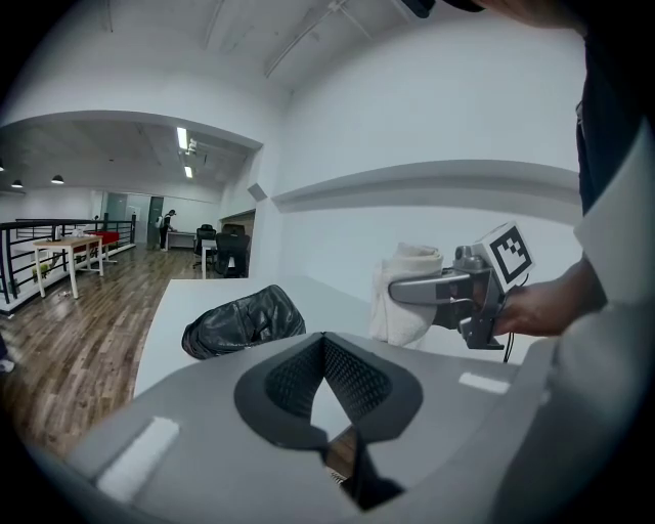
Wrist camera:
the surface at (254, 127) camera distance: 1.39 m.
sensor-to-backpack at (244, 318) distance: 0.42 m.
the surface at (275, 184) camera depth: 1.56 m.
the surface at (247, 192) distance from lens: 2.66 m.
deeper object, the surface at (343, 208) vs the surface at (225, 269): The surface at (225, 269).
